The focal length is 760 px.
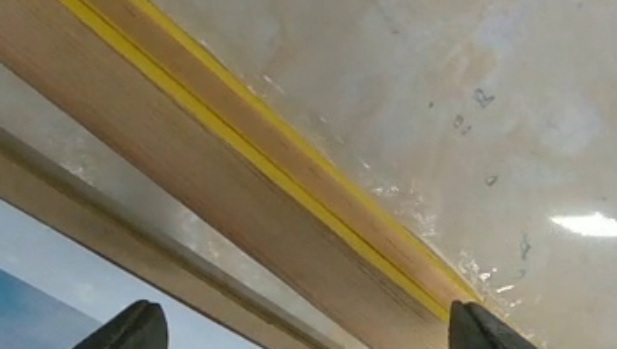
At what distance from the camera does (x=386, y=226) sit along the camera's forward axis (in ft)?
0.541

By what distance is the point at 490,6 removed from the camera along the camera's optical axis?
147 millimetres

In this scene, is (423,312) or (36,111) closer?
(36,111)

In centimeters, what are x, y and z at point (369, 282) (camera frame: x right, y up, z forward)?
(1.3, -2.4, 16.4)

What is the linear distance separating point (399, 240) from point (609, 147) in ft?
0.160

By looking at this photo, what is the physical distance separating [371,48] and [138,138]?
0.157 ft

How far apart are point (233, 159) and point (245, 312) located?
4.1 cm

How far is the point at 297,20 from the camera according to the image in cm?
14.5

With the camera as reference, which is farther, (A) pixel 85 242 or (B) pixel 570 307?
(B) pixel 570 307

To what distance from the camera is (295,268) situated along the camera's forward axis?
0.534 ft

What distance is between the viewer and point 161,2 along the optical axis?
141mm

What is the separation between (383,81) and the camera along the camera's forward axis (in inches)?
5.96

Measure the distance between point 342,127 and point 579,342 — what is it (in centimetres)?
8.3

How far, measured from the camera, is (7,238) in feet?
0.510

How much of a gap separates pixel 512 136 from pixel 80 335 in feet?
0.338

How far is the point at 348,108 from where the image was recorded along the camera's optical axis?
0.503 feet

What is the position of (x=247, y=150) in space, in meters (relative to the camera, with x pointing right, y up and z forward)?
(-0.012, 0.005, 0.150)

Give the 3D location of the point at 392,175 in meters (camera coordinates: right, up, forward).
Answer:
(0.018, 0.000, 0.161)

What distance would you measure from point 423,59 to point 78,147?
7.0cm

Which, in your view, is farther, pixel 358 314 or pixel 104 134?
pixel 358 314

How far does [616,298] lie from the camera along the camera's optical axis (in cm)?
18.0
